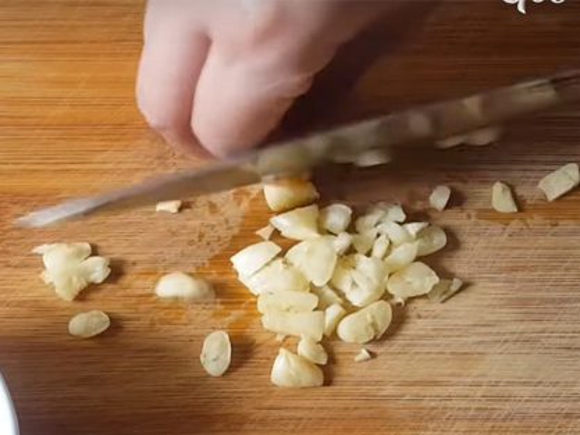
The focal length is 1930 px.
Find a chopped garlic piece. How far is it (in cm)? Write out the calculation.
Position in the image: (295, 324)
Edge pixels: (262, 320), (323, 327)
Size in pixels = sqrt((323 - 262)^2 + (327 - 320)^2) = 61 px
Real size: about 1.7 cm
Distance from the camera = focal length * real size / size in pixels = 1930 * 1.7 / 61 = 53.8 cm
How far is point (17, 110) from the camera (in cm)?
53.6
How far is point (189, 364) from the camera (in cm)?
51.7
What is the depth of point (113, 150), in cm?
53.5
